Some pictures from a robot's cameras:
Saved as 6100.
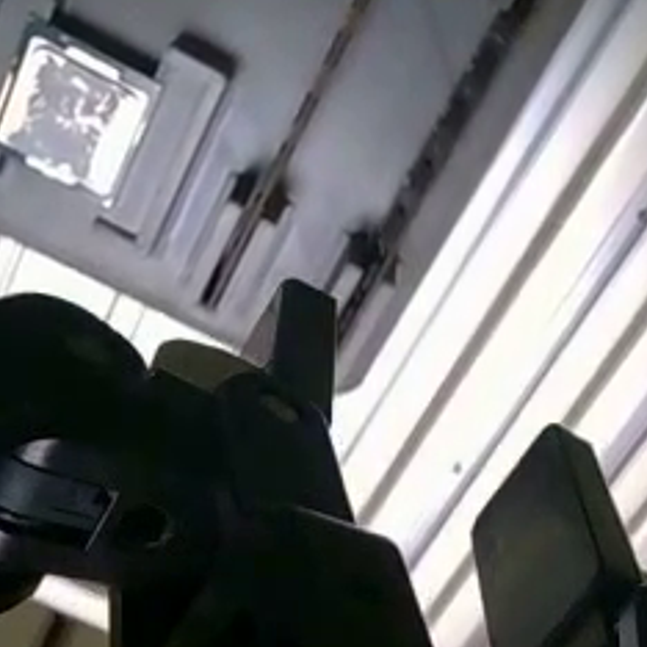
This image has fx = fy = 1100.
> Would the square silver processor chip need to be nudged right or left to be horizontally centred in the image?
right
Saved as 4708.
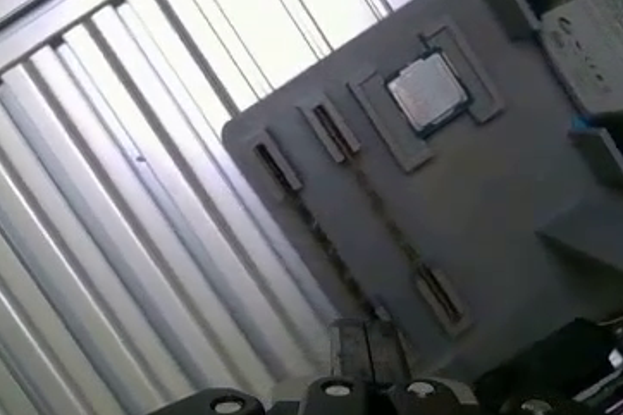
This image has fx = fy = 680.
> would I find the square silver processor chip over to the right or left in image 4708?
right
